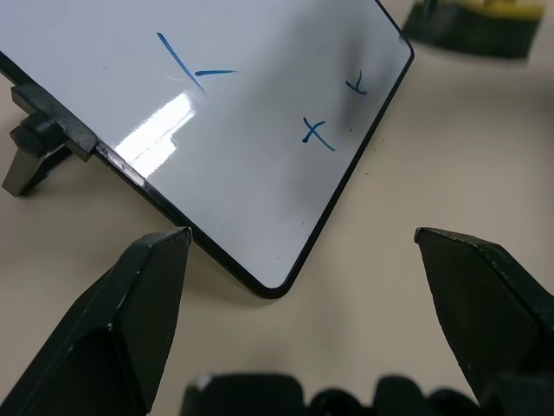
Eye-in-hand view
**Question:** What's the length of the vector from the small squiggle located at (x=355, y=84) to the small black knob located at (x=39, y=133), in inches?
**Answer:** 6.4

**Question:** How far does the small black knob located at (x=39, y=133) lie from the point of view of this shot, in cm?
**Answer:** 9.8

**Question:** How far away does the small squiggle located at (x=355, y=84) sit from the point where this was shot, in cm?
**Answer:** 20.0

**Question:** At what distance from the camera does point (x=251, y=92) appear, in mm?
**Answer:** 152

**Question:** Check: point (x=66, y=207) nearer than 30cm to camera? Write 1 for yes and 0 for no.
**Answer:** 1

